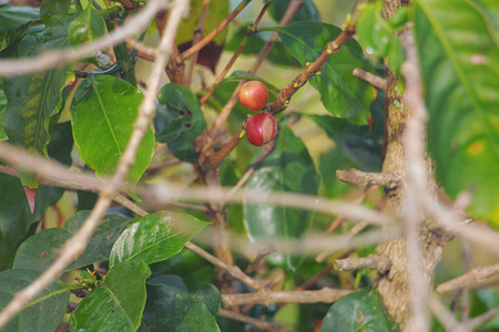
**What gripper opening do I need for the green leaf @ <282, 178>?**
38 millimetres

**If you measured from the camera, would the sunlit leaf @ <109, 125> or the green leaf @ <282, 178> be closer?**
the sunlit leaf

**How long is the pair of coffee berries @ <260, 120> please?**
28 millimetres

**Edge to edge, how wide is the thin bare twig @ <225, 267>?**
3 millimetres

**How broad is the red coffee cherry @ <261, 128>?**
15 millimetres

